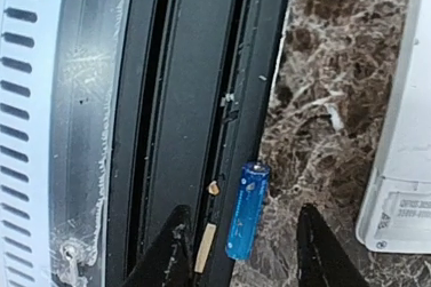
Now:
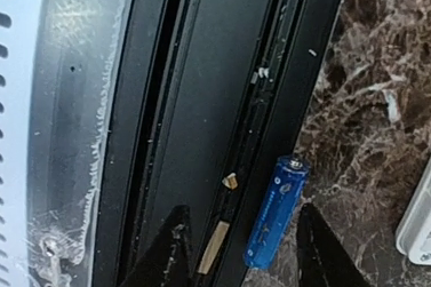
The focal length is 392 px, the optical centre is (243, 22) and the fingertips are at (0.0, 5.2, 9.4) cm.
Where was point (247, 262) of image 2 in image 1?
[229, 255]
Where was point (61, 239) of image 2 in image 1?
[77, 244]
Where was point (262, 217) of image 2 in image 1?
[236, 214]
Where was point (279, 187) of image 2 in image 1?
[245, 186]
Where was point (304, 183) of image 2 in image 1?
[268, 184]
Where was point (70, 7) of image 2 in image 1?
[76, 54]
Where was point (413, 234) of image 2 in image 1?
[367, 225]
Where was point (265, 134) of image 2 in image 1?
[236, 146]
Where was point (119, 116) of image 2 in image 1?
[119, 137]
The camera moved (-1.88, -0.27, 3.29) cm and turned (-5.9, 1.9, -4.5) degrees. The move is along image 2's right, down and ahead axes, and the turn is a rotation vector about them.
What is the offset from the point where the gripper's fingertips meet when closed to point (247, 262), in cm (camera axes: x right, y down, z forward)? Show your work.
In image 1: (229, 255)
Lens distortion: significant, but it mostly cancels in the depth
With the camera's turn undone = (229, 255) rotated by (5.9, -1.9, 4.5) degrees = (201, 202)
Shift in y = 202 − 262 = -60 px
Pixels from centre = 202 − 22 = 180 px
Depth = (focal length × move down − pixels from centre × move ahead) / shift = (392 × (-0.27) − 180 × 3.29) / (-60) = (-105.84 − 592.2) / (-60) = -698.04 / (-60) = 11.6 cm
Right of the camera ≈ 0.1 cm
Down from the camera ≈ 8.1 cm
Offset = (right, down, depth) − fingertips = (0.1, 8.1, 11.6) − (0.0, 5.2, 9.4) = (0.1, 2.9, 2.2) cm
If I closed now, would that point be between the fingertips? no
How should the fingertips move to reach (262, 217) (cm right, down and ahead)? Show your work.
In image 1: (236, 214)
Lens distortion: significant, but it mostly cancels in the depth
With the camera's turn undone = (236, 214) rotated by (5.9, -1.9, 4.5) degrees = (211, 165)
Shift in y = 165 − 217 = -52 px
Pixels from centre = 165 − 22 = 143 px
Depth = (focal length × move down − pixels from centre × move ahead) / shift = (392 × (-0.27) − 143 × 3.29) / (-52) = (-105.84 − 470.47) / (-52) = -576.31 / (-52) = 11.1 cm
Right of the camera ≈ 0.6 cm
Down from the camera ≈ 6.0 cm
Offset = (right, down, depth) − fingertips = (0.6, 6.0, 11.1) − (0.0, 5.2, 9.4) = (0.6, 0.8, 1.7) cm
If I closed now, would that point be between the fingertips? maybe
